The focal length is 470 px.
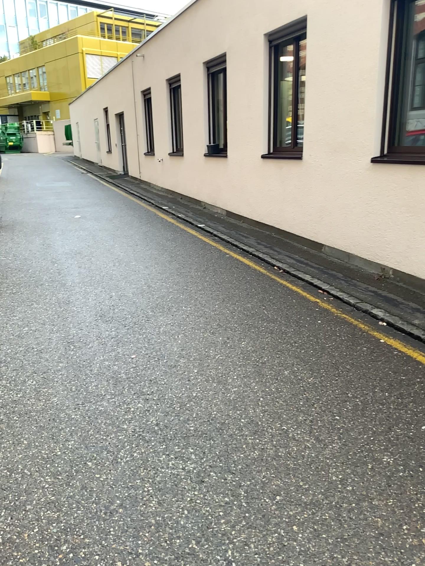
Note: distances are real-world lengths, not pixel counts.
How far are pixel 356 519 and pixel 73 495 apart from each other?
4.01 ft

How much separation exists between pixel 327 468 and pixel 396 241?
3.24 metres

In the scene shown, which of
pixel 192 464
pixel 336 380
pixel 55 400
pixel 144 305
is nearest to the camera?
pixel 192 464

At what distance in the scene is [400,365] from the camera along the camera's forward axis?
3.33m

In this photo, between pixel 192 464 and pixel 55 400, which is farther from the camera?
pixel 55 400

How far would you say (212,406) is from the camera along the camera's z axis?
2779mm

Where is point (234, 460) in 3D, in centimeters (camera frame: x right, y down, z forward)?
(11, 90, 232)

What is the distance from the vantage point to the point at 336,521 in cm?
195

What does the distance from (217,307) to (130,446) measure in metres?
2.12

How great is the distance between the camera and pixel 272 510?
6.57ft

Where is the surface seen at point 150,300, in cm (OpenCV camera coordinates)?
(-59, 23, 452)

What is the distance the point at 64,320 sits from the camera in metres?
4.01

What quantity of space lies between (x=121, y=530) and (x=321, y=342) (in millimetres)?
2230

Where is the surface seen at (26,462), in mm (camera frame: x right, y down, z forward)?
(-896, 898, 2279)

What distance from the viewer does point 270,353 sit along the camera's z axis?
3.48 m

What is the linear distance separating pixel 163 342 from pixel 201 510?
5.68 ft

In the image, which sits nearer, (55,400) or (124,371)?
(55,400)

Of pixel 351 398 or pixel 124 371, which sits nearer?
pixel 351 398

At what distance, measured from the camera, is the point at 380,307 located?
4.40 metres

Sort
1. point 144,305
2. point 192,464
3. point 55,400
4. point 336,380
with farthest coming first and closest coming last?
point 144,305
point 336,380
point 55,400
point 192,464

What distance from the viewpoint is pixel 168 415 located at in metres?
2.69

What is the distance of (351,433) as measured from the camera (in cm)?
255

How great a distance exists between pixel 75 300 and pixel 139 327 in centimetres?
91
